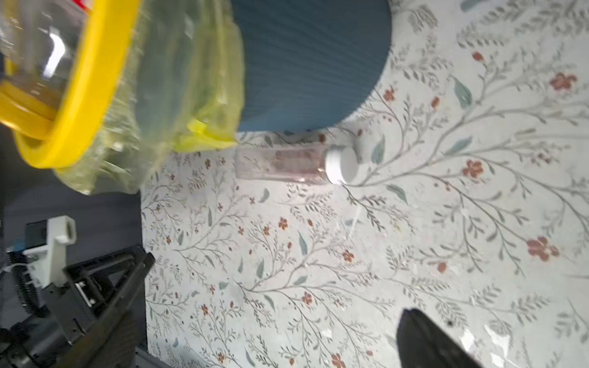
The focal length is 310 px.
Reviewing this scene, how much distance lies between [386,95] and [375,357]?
27.3cm

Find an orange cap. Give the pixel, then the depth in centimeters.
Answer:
[22, 109], 16.7 centimeters

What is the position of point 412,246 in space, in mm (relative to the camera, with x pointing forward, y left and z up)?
(343, -120, -59)

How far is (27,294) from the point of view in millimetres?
348

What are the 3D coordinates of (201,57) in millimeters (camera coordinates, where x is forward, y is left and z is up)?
(142, 45, 57)

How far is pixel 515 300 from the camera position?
29.2cm

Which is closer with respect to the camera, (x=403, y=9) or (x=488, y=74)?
(x=488, y=74)

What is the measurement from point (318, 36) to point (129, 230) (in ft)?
2.420

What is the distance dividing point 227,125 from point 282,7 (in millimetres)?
79

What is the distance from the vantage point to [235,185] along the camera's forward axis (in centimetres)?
51.4

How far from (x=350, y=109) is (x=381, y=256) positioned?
15.7 cm

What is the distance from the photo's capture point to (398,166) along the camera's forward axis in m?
0.344

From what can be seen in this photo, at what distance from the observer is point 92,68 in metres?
0.114

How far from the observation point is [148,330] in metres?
0.731

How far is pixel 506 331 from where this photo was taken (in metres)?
0.299

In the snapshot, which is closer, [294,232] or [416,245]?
[416,245]

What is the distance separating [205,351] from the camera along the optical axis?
0.589 m

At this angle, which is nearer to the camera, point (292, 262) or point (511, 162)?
point (511, 162)
